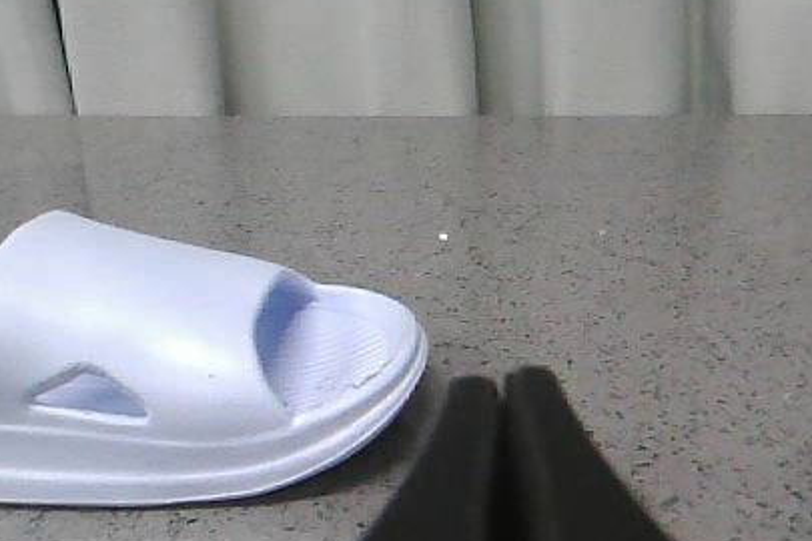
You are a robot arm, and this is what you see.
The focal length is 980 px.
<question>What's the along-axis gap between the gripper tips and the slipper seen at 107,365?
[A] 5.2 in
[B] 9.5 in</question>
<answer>[A] 5.2 in</answer>
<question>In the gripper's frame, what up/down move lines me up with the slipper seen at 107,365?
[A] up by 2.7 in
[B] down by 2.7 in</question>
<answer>[B] down by 2.7 in</answer>
